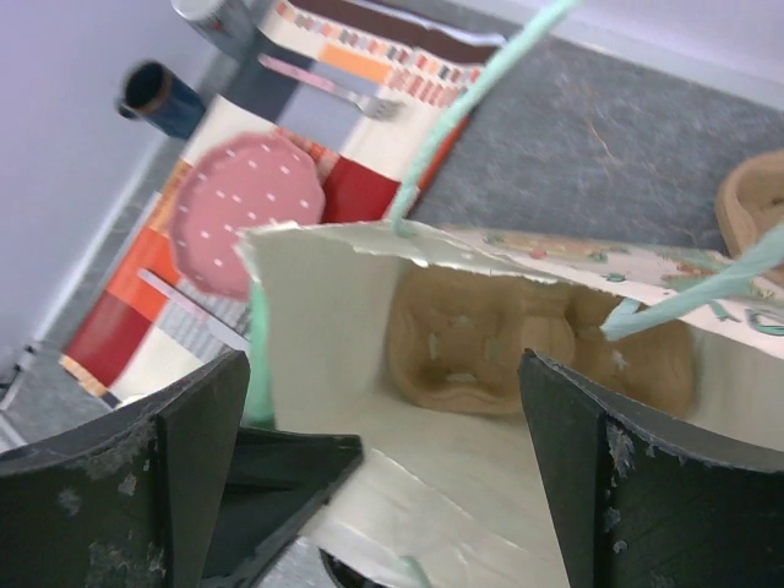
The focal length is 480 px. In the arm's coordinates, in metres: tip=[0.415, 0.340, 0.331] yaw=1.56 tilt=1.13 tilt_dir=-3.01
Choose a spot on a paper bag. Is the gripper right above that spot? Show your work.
Paper bag: pixel (445, 495)
Spot straight below the gripper: (482, 395)
Gap right in the image ≈ 0.003 m
Gap up in the image ≈ -0.052 m
Image right, in the arm's axes = (cos(yaw), sin(yaw)) = (cos(1.56), sin(1.56)) = (0.011, 1.000)
Image up, in the arm's axes = (-sin(yaw), cos(yaw)) = (-1.000, 0.011)
Move = gap right × image right + gap up × image up = 0.003 × (0.011, 1.000) + (-0.052) × (-1.000, 0.011) = (0.052, 0.002) m
Goal = tip + move = (0.415, 0.340) + (0.052, 0.002) = (0.467, 0.342) m
Length of the move = √(0.052² + 0.002²) = 0.052 m
Lined up (within 0.02 m)? 0.052 ≥ 0.02, so no
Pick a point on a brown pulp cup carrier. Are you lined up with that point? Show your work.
Brown pulp cup carrier: pixel (750, 202)
Spot straight below the gripper: (482, 395)
Gap right in the image ≈ 0.227 m
Gap up in the image ≈ 0.149 m
Image right, in the arm's axes = (cos(yaw), sin(yaw)) = (cos(1.56), sin(1.56)) = (0.011, 1.000)
Image up, in the arm's axes = (-sin(yaw), cos(yaw)) = (-1.000, 0.011)
Move = gap right × image right + gap up × image up = 0.227 × (0.011, 1.000) + 0.149 × (-1.000, 0.011) = (-0.147, 0.229) m
Goal = tip + move = (0.415, 0.340) + (-0.147, 0.229) = (0.268, 0.569) m
Length of the move = √((-0.147)² + 0.229²) = 0.272 m
Lined up (within 0.02 m)? 0.272 ≥ 0.02, so no
